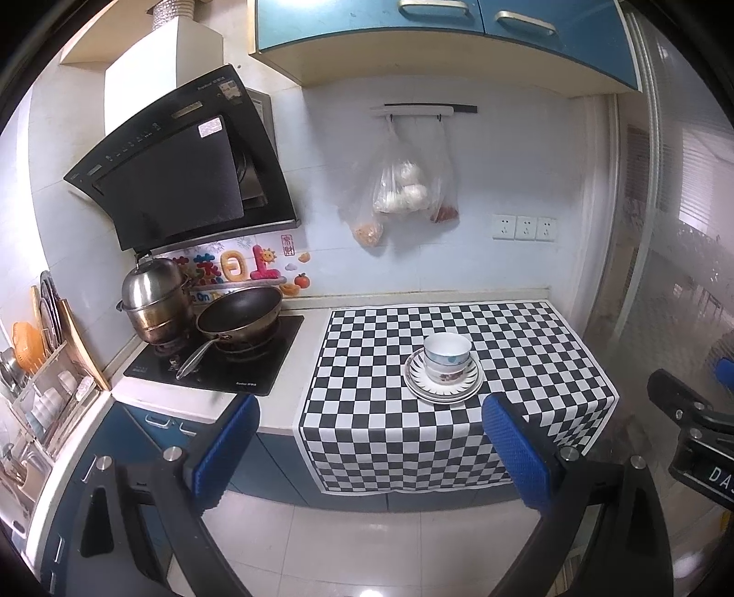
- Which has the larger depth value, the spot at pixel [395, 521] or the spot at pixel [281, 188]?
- That would be the spot at pixel [395, 521].
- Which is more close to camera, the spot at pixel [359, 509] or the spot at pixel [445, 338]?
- I'd say the spot at pixel [445, 338].
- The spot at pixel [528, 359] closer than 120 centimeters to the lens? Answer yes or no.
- yes
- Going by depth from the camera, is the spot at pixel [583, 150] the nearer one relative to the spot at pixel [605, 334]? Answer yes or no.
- yes
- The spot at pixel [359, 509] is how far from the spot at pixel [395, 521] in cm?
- Roughly 17.0 centimeters in a straight line.
